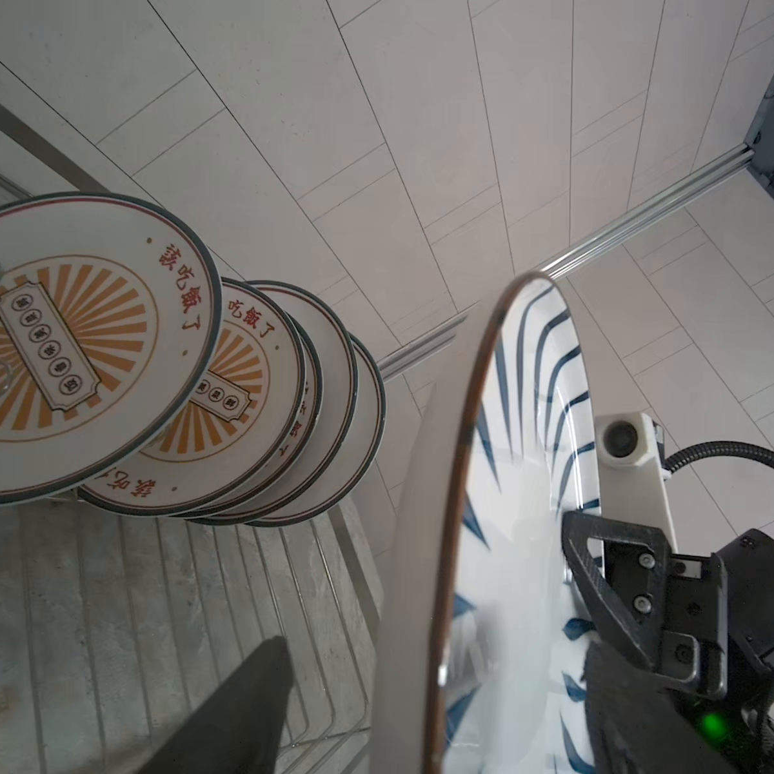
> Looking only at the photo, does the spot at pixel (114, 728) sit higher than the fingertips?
No.
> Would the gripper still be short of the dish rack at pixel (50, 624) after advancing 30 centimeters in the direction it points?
No
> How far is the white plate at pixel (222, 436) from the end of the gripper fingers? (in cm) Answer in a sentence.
The Euclidean distance from the gripper fingertips to the white plate at pixel (222, 436) is 27.1 centimeters.
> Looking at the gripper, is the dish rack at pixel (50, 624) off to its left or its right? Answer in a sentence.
Aligning the TCP with the dish rack at pixel (50, 624) requires a shift to the left.
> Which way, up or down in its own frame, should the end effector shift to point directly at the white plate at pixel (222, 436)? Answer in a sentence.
In the gripper frame, the vertical direction toward the white plate at pixel (222, 436) is down.
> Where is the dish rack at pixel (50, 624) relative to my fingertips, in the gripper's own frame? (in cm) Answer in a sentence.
Using the gripper's own axes, the move from the fingertips to the dish rack at pixel (50, 624) is 22.8 centimeters to the left, 13.3 centimeters down and 11.9 centimeters forward.
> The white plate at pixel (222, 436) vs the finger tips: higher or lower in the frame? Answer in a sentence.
The white plate at pixel (222, 436) is higher in the frame.
